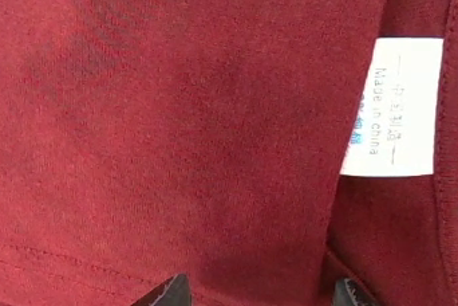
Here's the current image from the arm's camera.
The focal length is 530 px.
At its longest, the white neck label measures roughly 0.03 m.
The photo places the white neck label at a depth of 0.12 m.
